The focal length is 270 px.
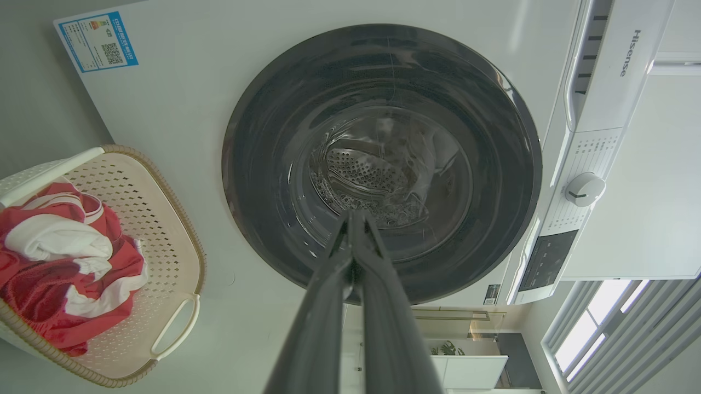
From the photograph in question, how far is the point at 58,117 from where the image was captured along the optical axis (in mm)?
393

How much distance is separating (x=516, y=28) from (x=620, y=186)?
0.351 m

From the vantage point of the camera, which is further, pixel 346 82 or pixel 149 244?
pixel 149 244

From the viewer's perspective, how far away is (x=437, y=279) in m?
0.506

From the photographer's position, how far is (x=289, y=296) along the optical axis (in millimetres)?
607

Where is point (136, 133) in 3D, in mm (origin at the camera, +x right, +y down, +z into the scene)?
(-364, -130, 437)

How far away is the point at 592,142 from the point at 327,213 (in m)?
0.449

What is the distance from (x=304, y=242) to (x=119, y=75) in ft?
1.311

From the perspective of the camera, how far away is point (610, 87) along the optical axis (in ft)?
1.124

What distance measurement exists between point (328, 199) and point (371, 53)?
272 mm

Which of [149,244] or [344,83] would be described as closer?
[344,83]

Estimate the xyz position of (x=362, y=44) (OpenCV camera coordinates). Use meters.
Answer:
(0.014, -0.203, 0.323)

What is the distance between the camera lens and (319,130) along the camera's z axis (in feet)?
1.412

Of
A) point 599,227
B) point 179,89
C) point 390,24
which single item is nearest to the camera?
point 390,24

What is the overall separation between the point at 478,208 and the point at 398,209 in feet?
0.464

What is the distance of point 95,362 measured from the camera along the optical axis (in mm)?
364

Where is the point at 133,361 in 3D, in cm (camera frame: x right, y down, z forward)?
(-32.2, 22.5, 37.7)

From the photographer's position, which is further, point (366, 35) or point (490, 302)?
point (490, 302)

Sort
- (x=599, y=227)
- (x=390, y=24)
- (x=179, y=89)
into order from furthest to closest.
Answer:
(x=599, y=227), (x=179, y=89), (x=390, y=24)

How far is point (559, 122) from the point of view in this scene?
0.362m

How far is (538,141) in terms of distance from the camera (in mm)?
341

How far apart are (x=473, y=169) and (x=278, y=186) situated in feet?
1.033

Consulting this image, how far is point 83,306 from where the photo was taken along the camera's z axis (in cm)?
37.1
